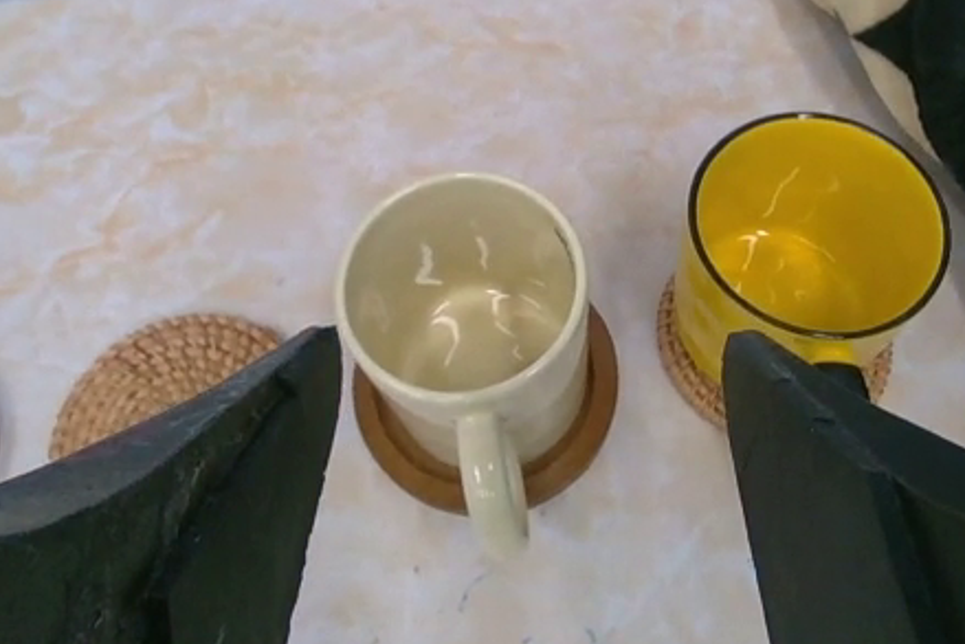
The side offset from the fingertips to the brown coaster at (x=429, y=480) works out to 4 cm left.
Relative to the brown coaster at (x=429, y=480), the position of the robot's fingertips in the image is higher.
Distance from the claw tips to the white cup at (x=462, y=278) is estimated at 19 cm.
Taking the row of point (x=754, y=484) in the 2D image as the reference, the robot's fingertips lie above it.
